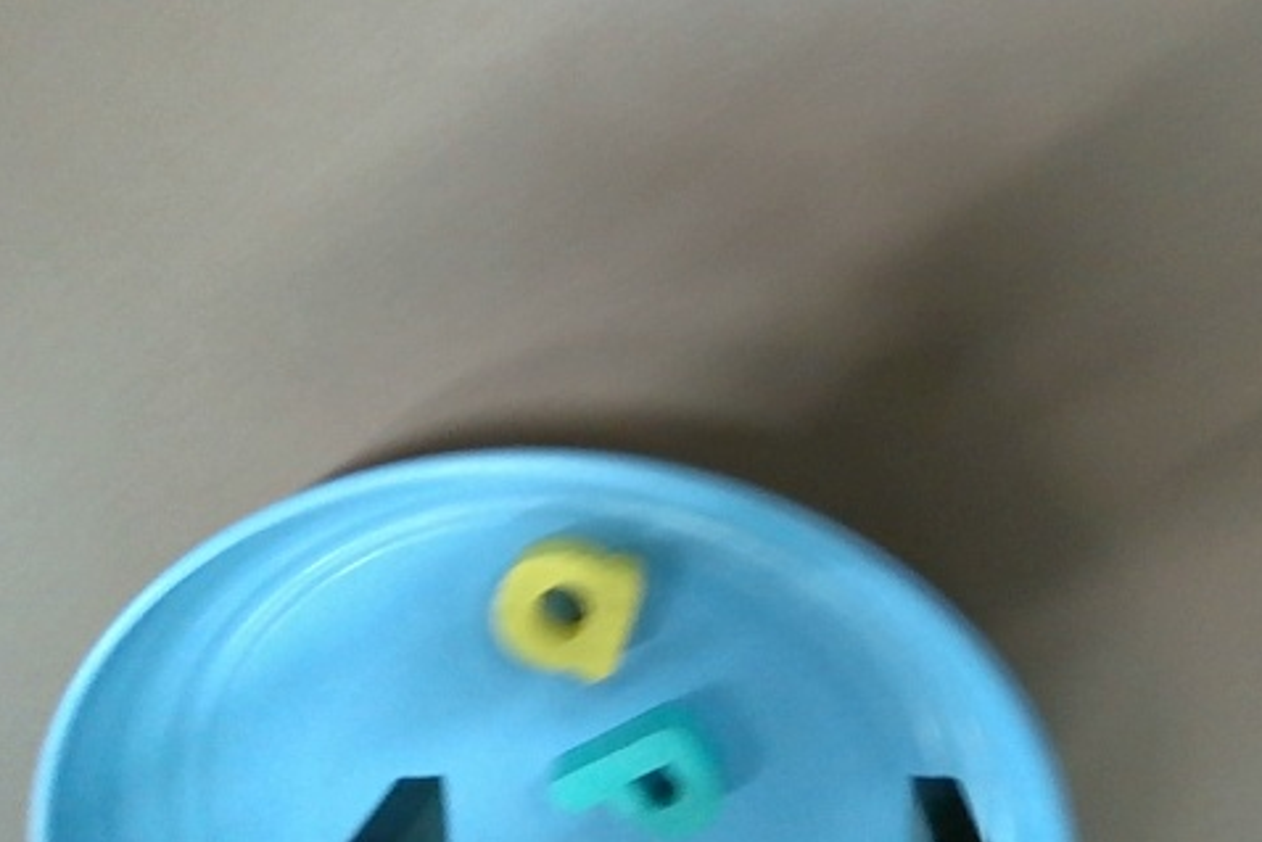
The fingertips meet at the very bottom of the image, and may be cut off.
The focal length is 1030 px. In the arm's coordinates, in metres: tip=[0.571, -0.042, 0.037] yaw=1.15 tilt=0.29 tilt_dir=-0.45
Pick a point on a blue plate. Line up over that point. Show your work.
Blue plate: at (207, 684)
Spot straight below the gripper: (689, 687)
Offset right in the picture ~ -0.089 m
Offset up in the picture ~ 0.006 m
Picture right, in the arm's axes = (cos(yaw), sin(yaw)) = (cos(1.15), sin(1.15)) = (0.408, 0.913)
Picture up, in the arm's axes = (-sin(yaw), cos(yaw)) = (-0.913, 0.408)
Move = offset right * picture right + offset up * picture up = -0.089 * (0.408, 0.913) + 0.006 * (-0.913, 0.408) = (-0.042, -0.079) m
Target = tip + move = (0.571, -0.042) + (-0.042, -0.079) = (0.529, -0.121) m
Length of the move = sqrt((-0.042)**2 + (-0.079)**2) = 0.089 m
Lined up before moving (within 0.02 m)? 0.089 >= 0.02, so no
